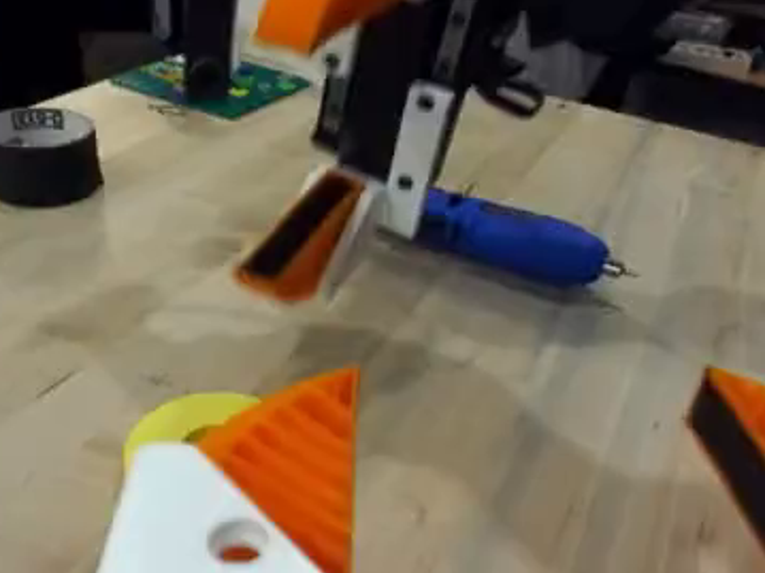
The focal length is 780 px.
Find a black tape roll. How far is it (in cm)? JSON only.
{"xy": [41, 169], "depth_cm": 56.8}
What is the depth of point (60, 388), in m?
0.421
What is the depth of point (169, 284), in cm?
51.8
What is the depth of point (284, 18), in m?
0.235
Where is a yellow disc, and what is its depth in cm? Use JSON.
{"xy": [194, 414], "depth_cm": 39.3}
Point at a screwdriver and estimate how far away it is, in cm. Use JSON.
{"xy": [540, 248], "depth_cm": 54.3}
